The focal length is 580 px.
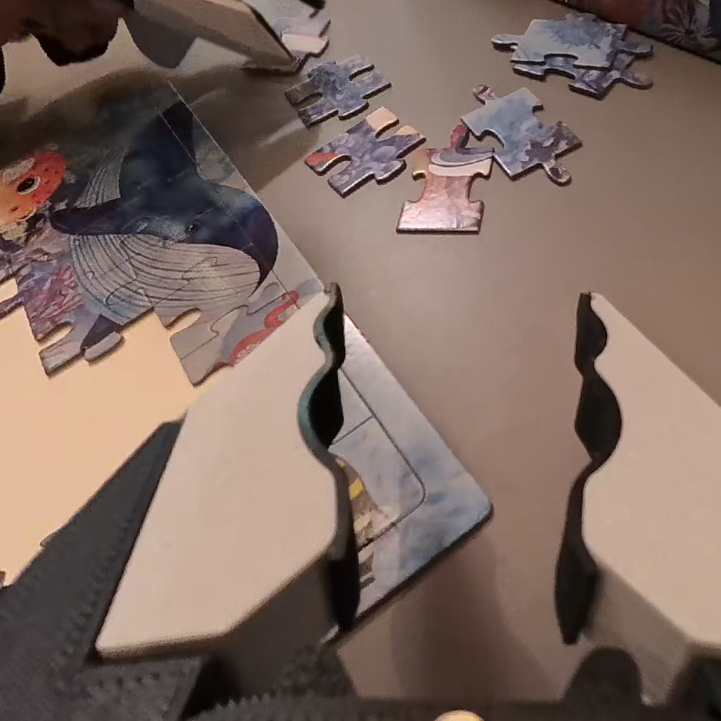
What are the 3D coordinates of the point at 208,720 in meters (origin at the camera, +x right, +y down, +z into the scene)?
(-0.012, 0.032, 0.056)

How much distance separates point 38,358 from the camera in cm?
26.3

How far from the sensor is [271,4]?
1.171 feet

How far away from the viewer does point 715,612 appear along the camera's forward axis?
5.9 centimetres

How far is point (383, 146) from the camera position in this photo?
0.265 m

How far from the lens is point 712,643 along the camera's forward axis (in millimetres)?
57

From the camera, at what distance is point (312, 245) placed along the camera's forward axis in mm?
248

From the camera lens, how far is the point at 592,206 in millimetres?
211

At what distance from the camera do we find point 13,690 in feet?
0.216

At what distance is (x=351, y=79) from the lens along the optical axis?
0.298 m

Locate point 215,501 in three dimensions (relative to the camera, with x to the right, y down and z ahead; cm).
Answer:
(-1.8, 1.8, 8.3)
